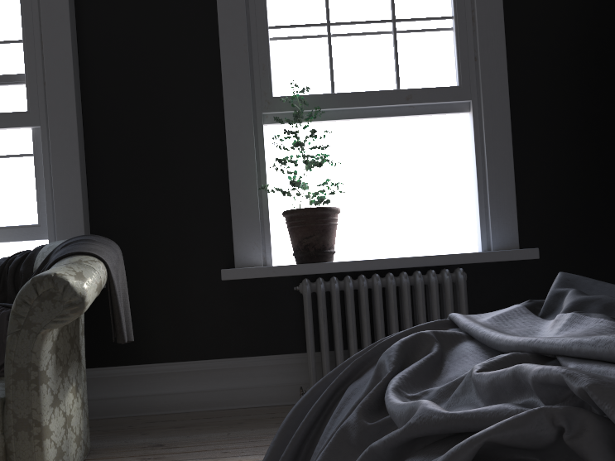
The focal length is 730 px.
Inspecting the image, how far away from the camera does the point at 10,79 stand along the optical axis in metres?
4.78

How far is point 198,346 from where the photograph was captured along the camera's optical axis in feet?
15.7

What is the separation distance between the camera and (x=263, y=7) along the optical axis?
4.81 m

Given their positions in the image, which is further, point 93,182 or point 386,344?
point 93,182

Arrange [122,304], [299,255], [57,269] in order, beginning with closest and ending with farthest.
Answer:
[57,269] < [122,304] < [299,255]

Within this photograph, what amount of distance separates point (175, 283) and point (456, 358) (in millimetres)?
3307

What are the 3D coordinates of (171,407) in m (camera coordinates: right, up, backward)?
(-0.88, -1.15, -4.73)

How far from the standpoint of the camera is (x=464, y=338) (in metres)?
1.88

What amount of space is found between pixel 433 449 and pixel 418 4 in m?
4.21

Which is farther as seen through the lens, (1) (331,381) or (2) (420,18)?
(2) (420,18)

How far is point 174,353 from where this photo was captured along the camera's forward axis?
189 inches

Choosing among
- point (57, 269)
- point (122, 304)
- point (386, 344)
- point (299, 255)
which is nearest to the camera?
point (386, 344)

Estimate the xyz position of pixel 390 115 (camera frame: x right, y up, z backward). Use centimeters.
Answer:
(54, 75, -484)

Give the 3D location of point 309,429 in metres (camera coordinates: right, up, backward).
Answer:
(0.00, -0.57, -2.06)

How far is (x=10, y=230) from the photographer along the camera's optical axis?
4.76 metres

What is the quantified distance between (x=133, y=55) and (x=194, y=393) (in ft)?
7.37

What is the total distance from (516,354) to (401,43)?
3783mm

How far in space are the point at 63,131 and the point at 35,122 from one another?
0.20 m

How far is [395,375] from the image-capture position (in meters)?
1.61

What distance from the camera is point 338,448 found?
148cm

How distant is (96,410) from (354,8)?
10.2ft

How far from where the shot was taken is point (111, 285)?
349 centimetres

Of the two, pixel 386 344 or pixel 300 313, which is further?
pixel 300 313
